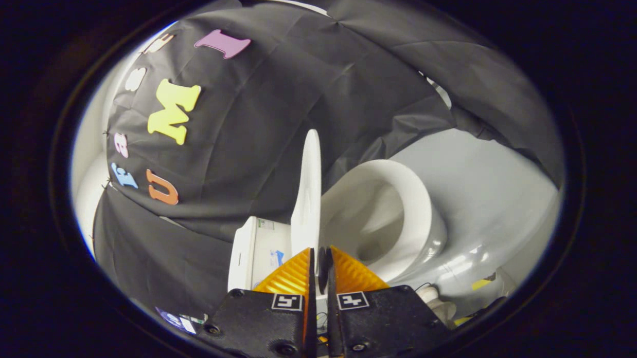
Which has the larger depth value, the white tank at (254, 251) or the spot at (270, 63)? the spot at (270, 63)
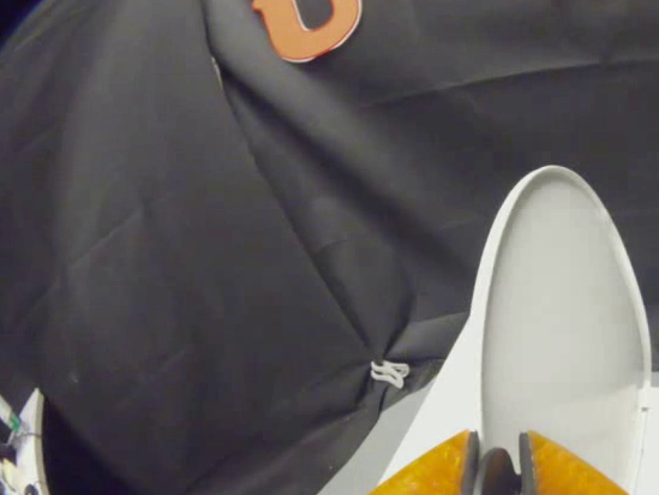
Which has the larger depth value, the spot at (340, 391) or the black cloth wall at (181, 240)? the spot at (340, 391)
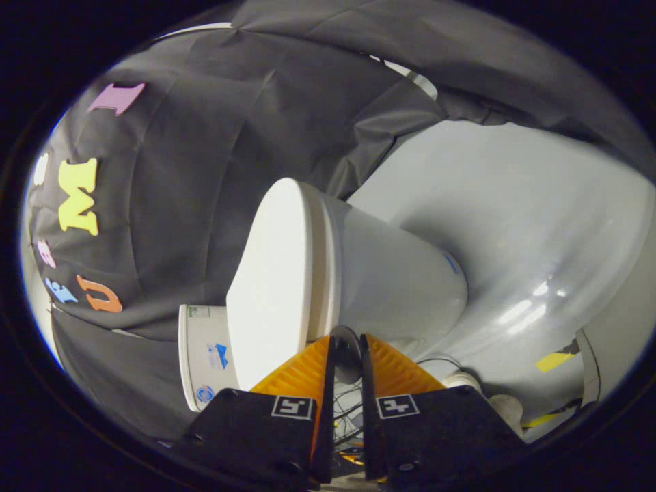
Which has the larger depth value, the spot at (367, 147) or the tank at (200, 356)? the spot at (367, 147)
